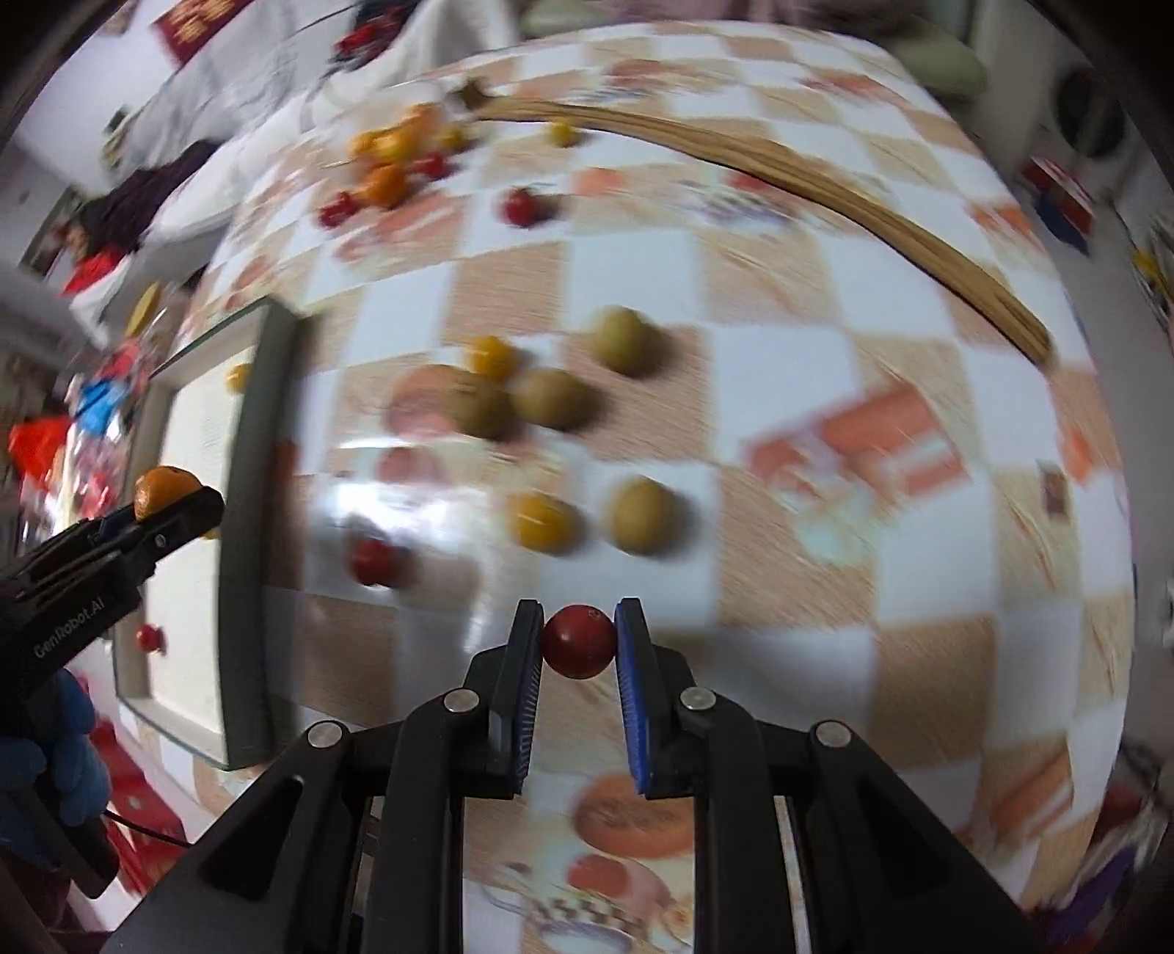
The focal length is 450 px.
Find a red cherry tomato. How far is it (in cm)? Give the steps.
Pixel: (577, 637)
Edge pixels: (557, 671), (600, 611)
Size in the image = sqrt((600 - 557)^2 + (671 - 611)^2) = 74 px
True size: about 1.9 cm
Depth = focal length * true size / size in the image = 450 * 1.9 / 74 = 11.6 cm
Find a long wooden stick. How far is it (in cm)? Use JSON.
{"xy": [768, 160], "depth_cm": 18.5}
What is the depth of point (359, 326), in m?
0.23
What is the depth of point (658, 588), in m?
0.16
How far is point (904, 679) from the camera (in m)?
0.13
